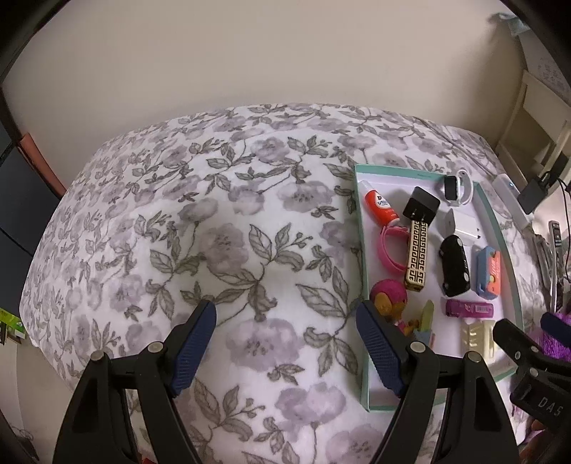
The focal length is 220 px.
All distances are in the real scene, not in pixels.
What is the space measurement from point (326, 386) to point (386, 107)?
557 mm

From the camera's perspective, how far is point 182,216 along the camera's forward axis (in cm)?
29.8

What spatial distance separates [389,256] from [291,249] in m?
0.116

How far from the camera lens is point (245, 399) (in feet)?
0.578

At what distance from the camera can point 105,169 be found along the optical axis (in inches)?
16.98

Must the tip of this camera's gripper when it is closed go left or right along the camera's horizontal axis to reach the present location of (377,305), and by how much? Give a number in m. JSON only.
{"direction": "right", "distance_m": 0.082}

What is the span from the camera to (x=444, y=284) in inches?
7.91

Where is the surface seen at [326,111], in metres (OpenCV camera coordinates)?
(0.089, -0.290, 0.405)

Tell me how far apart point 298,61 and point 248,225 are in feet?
1.307

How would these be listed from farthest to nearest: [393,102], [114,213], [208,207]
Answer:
[393,102] > [114,213] > [208,207]

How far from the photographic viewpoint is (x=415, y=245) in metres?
0.198

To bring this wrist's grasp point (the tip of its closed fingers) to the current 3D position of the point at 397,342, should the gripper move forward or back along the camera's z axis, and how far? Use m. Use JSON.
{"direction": "back", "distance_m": 0.055}

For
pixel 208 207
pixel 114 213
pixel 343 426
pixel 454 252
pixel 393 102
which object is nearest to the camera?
pixel 343 426

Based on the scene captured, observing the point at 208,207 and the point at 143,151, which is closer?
the point at 208,207

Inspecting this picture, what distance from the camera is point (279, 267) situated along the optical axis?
0.803ft

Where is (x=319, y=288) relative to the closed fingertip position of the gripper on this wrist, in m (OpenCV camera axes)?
(0.037, 0.011, 0.097)

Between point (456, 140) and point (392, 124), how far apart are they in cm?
17.5

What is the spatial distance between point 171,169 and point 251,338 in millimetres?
343

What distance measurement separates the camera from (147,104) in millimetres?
463

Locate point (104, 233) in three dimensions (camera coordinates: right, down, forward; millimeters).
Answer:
(-336, -21, 306)

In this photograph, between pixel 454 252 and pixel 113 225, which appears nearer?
pixel 454 252

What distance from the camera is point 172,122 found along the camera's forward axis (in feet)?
1.593

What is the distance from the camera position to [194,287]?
9.50 inches

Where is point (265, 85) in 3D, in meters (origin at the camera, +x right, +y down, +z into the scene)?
(-0.045, -0.379, 0.418)

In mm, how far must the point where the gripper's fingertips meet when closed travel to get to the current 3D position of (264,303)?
101

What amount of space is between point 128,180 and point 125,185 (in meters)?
0.014

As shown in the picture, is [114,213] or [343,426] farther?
[114,213]
